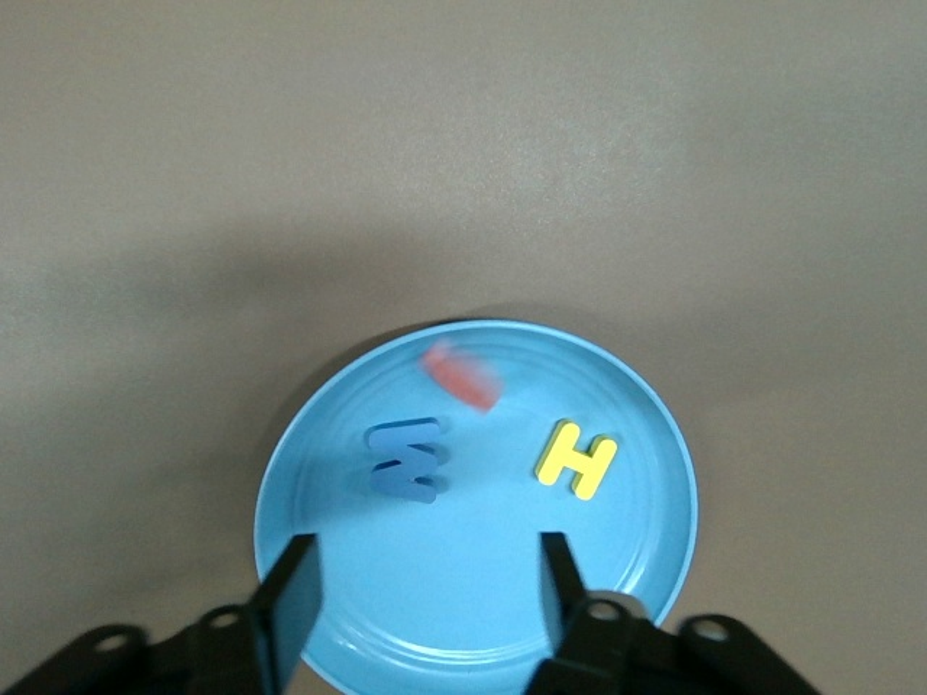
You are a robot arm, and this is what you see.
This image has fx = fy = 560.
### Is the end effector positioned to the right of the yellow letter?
Nope

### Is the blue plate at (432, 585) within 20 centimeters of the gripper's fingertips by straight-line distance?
Yep

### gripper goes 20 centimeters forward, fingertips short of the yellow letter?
Nope

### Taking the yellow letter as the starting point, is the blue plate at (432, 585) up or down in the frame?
Down

